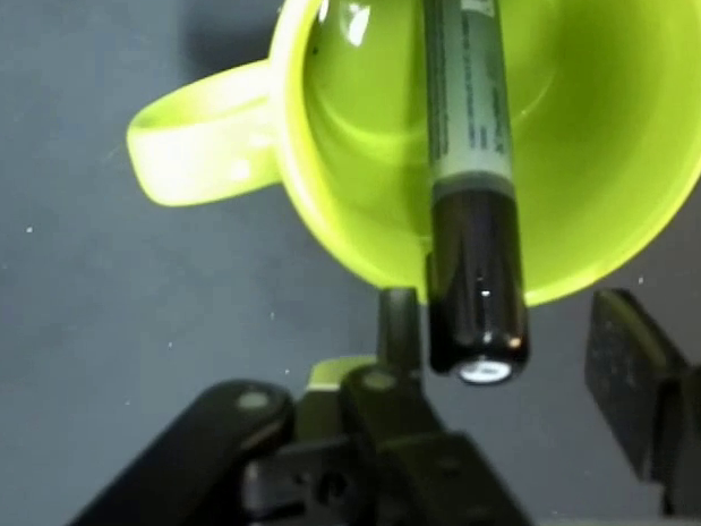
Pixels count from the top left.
> Depth of point [13, 305] from the viewer? Roughly is fine.
approx. 27 centimetres
> Please determine how far apart point [248, 286] and point [691, 87] are. Roughly is fine.
approx. 16 centimetres
> Find the distance between point [550, 211] and point [447, 395]. Roughly is fine.
approx. 12 centimetres
> how about point [447, 395], is it farther than 50 centimetres from the camera
Reply YES or NO.
NO
> Between point [412, 125] and point [13, 305], what's the distance? Roughly is fine.
approx. 14 centimetres
> Which lies at a shorter distance from the camera: point [248, 286] or point [691, 87]?
point [691, 87]
> I'd like the distance from the camera to point [412, 125]. Roughly is fine.
approx. 24 centimetres
> whats closer to the camera point [550, 211] or point [3, 16]
point [550, 211]
